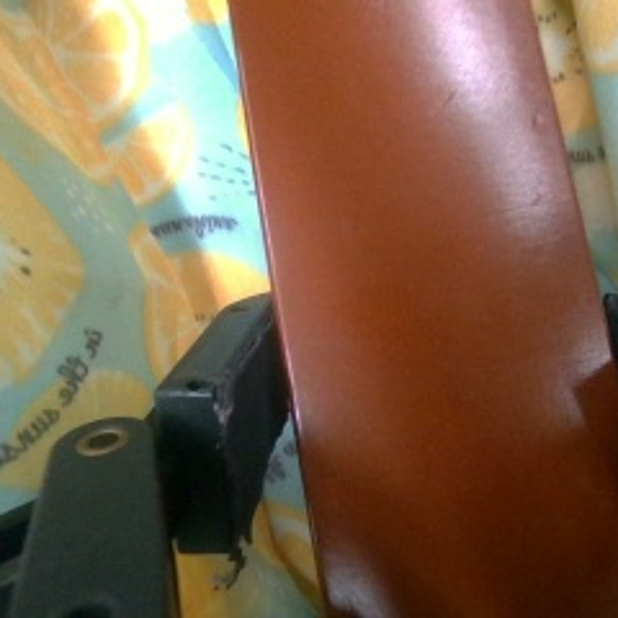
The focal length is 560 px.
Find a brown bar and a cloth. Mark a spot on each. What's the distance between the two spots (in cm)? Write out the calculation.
Brown bar: at (480, 521), depth ≈ 8.4 cm
Cloth: at (50, 238), depth ≈ 9.6 cm
Offset across the image ≈ 8.4 cm
Depth offset = 9.6 − 8.4 = 1.2 cm
Distance = √(offset across the image² + depth offset²) = √(8.4² + 1.2²) = 8.5 cm
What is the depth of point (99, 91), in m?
0.14
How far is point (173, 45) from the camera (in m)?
0.14
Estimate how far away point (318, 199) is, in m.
0.09
